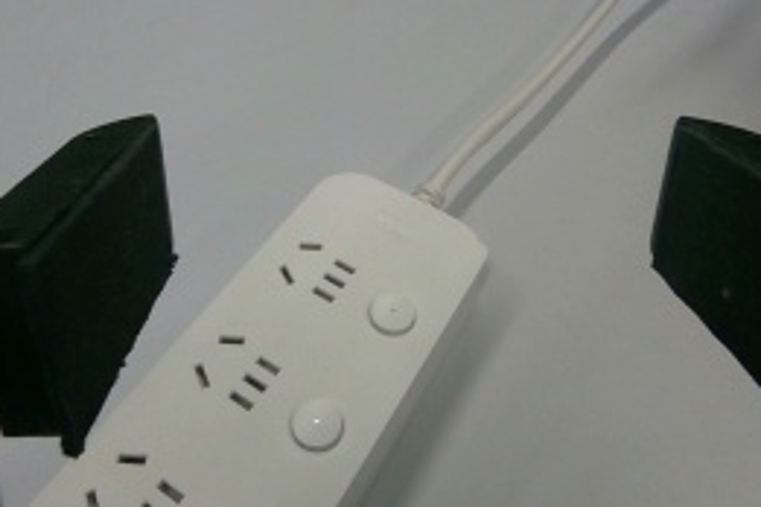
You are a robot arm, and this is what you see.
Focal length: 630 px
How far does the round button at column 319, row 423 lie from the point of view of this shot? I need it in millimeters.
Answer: Maybe 176 mm.
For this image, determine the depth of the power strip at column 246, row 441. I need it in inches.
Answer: It's roughly 6.8 in from the lens.
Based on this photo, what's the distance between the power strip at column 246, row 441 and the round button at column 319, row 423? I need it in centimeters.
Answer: Somewhere around 2.0 cm.
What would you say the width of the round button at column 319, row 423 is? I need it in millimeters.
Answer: The round button at column 319, row 423: about 14 mm.
